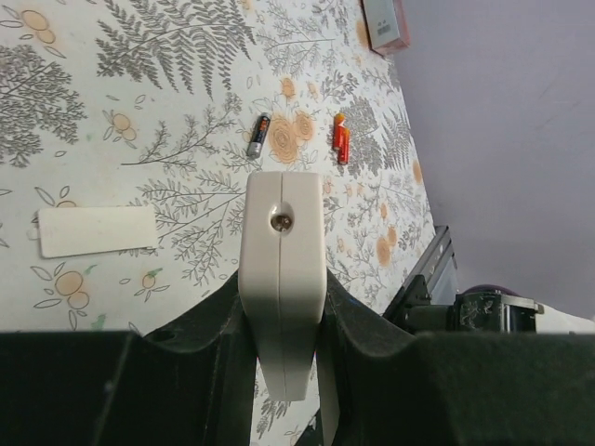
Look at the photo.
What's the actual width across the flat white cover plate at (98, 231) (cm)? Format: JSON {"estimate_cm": 2.4}
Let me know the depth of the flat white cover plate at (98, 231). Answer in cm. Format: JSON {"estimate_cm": 18.9}
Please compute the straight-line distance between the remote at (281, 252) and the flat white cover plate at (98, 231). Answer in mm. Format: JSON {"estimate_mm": 146}
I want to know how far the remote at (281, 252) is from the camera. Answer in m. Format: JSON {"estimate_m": 0.081}
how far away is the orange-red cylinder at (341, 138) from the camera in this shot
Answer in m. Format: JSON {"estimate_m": 0.400}
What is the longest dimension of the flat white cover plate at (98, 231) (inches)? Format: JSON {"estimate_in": 2.4}
